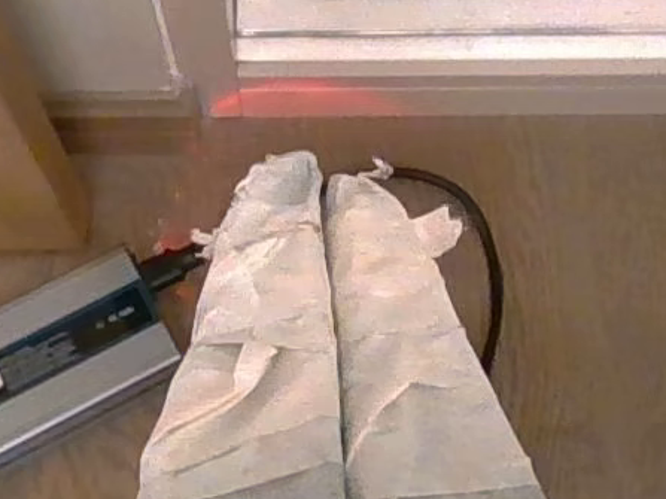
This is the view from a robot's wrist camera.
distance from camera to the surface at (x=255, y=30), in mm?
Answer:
797 mm
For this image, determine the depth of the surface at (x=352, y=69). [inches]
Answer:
31.4 in
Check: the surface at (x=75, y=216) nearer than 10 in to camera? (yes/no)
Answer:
no
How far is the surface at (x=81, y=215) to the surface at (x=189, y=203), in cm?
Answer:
9.5 cm
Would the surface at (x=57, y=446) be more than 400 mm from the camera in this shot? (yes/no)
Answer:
yes
